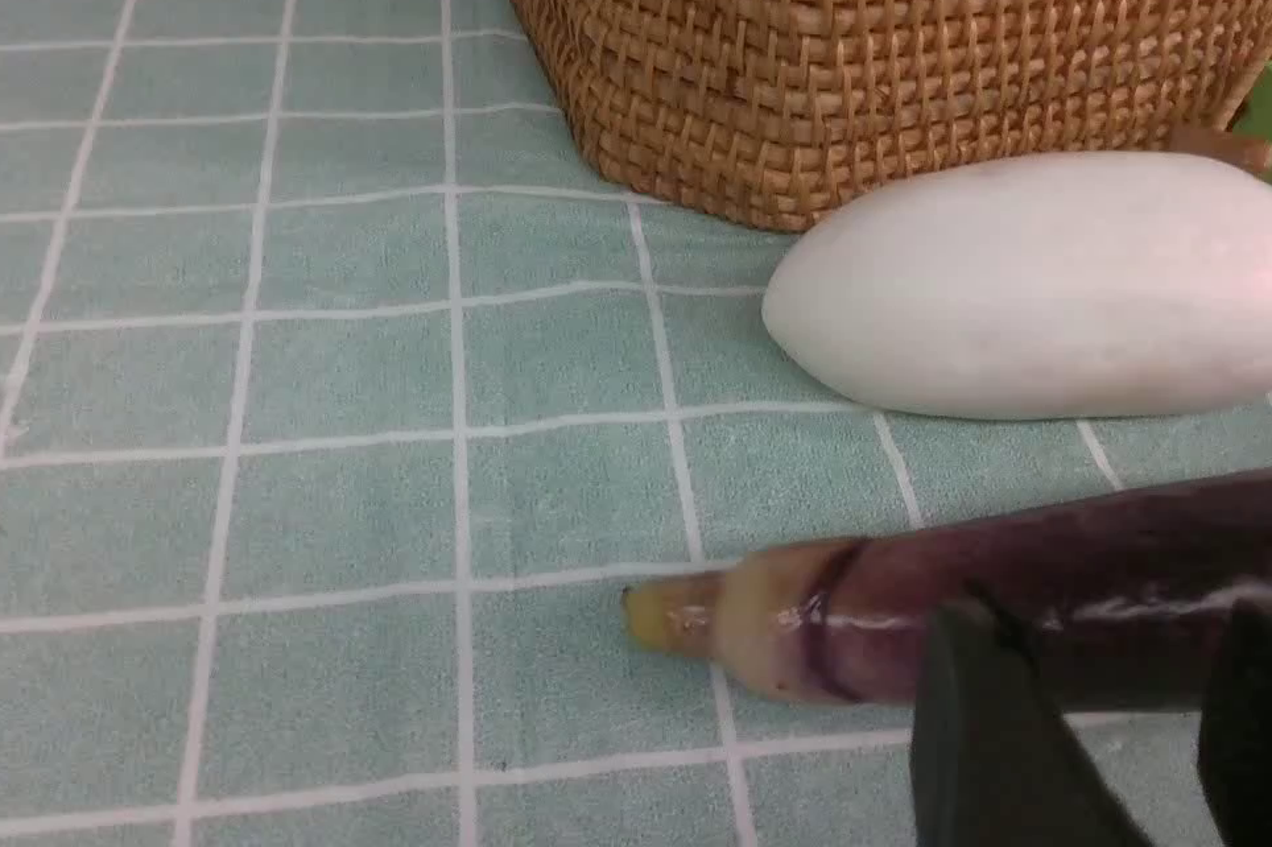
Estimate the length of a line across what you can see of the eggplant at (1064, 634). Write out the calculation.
True span: about 3.8 cm
Edge pixels: (1048, 506), (1074, 709)
Apparent span = sqrt((1074 - 1048)^2 + (709 - 506)^2) = 205 px
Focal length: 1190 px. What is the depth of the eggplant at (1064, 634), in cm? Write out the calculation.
Depth = focal length * true span / apparent span = 1190 * 3.8 / 205 = 22.1 cm
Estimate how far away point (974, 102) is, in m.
0.302
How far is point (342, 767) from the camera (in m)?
0.211
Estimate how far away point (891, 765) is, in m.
0.218
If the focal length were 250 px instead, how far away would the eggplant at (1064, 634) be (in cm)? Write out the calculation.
Depth = focal length * true span / apparent span = 250 * 3.8 / 205 = 4.6 cm
